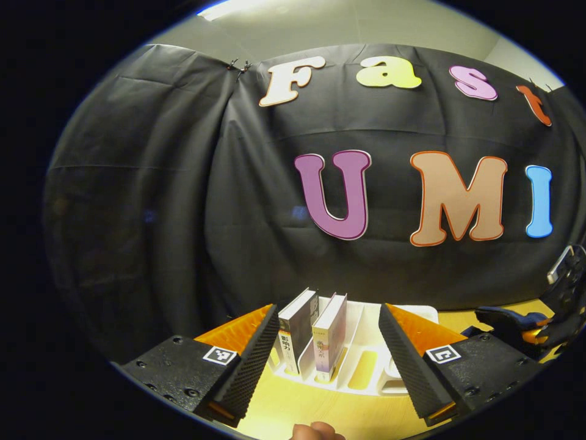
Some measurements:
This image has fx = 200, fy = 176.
Q1. Please report the distance between the lens and the point at (345, 104).
a: 58 centimetres
b: 26 centimetres
A1. a

Q2. The point at (314, 300): more than 100 centimetres from the lens or not?
a: No
b: Yes
A2. a

Q3. Checking: how far is the point at (467, 128) from the point at (359, 328)?
a: 357 centimetres
b: 76 centimetres
c: 165 centimetres
A3. b

